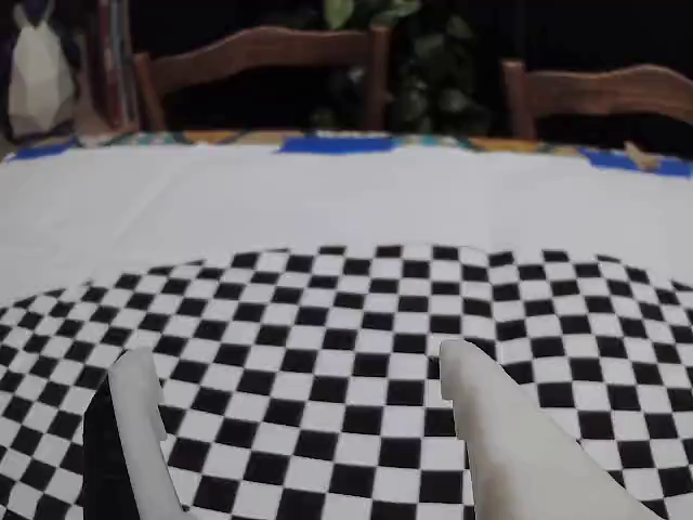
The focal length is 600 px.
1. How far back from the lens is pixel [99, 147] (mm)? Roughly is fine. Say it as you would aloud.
Six hundred eighteen millimetres
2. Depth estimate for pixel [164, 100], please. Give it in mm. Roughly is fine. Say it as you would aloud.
Seven hundred thirty-eight millimetres
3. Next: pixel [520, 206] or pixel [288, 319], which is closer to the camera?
Pixel [288, 319]
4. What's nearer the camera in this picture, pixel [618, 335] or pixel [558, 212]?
Pixel [618, 335]
